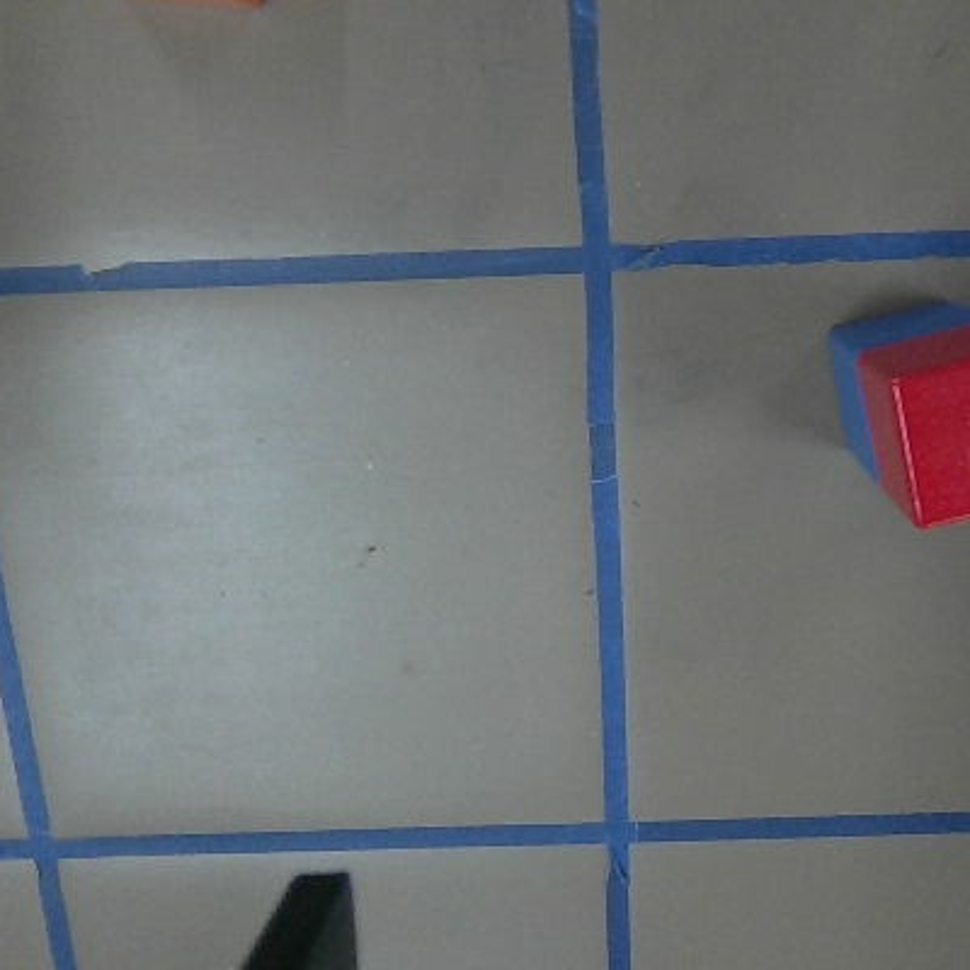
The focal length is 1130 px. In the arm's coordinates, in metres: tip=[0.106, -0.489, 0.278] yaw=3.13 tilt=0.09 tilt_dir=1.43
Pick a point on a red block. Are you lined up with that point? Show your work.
Red block: pixel (966, 401)
Where the gripper would land: (646, 492)
Gap right in the image: about 0.092 m
Gap up in the image: about 0.045 m
Image right, in the arm's axes = (cos(yaw), sin(yaw)) = (cos(3.13), sin(3.13)) = (-1.000, 0.012)
Image up, in the arm's axes = (-sin(yaw), cos(yaw)) = (-0.012, -1.000)
Move = gap right * image right + gap up * image up = 0.092 * (-1.000, 0.012) + 0.045 * (-0.012, -1.000) = (-0.093, -0.044) m
Target = tip + move = (0.106, -0.489) + (-0.093, -0.044) = (0.013, -0.533) m
Length of the move = sqrt((-0.093)^2 + (-0.044)^2) = 0.103 m
Lined up (within 0.02 m)? 0.103 >= 0.02, so no
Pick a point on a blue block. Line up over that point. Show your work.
Blue block: pixel (857, 338)
Where the gripper would land: (646, 492)
Gap right in the image: about 0.073 m
Gap up in the image: about 0.060 m
Image right, in the arm's axes = (cos(yaw), sin(yaw)) = (cos(3.13), sin(3.13)) = (-1.000, 0.012)
Image up, in the arm's axes = (-sin(yaw), cos(yaw)) = (-0.012, -1.000)
Move = gap right * image right + gap up * image up = 0.073 * (-1.000, 0.012) + 0.060 * (-0.012, -1.000) = (-0.074, -0.059) m
Target = tip + move = (0.106, -0.489) + (-0.074, -0.059) = (0.032, -0.548) m
Length of the move = sqrt((-0.074)^2 + (-0.059)^2) = 0.095 m
Lined up before the move (within 0.02 m)? 0.095 >= 0.02, so no
